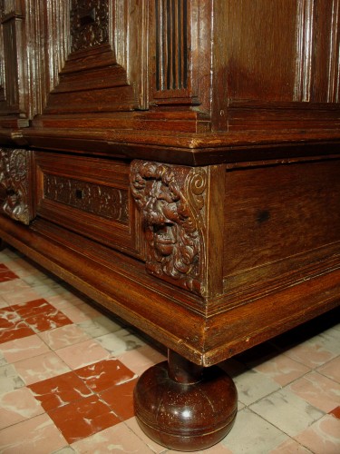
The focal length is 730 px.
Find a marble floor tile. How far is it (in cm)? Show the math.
Pixel: (287, 411)
Edges: (251, 405), (319, 419)
Size in pixels = √((319 - 251)² + (419 - 405)²) = 69 px
Real size ≈ 12.5 cm
Distance from the camera = focal length · real size / size in pixels = 730 · 12.5 / 69 = 132.2 cm
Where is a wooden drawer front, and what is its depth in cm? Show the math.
Pixel: (88, 198)
Edges: (35, 160), (137, 235)
Size in pixels = √((137 - 35)² + (235 - 160)²) = 127 px
Real size ≈ 25.8 cm
Distance from the camera = focal length · real size / size in pixels = 730 · 25.8 / 127 = 148.3 cm
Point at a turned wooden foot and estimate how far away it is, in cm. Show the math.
Pixel: (185, 404)
Edges: (134, 393), (235, 414)
Size in pixels = √((235 - 134)² + (414 - 393)²) = 103 px
Real size ≈ 17.1 cm
Distance from the camera = focal length · real size / size in pixels = 730 · 17.1 / 103 = 121.2 cm
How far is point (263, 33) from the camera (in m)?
1.224
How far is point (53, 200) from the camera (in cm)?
165.9
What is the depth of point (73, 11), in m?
1.513
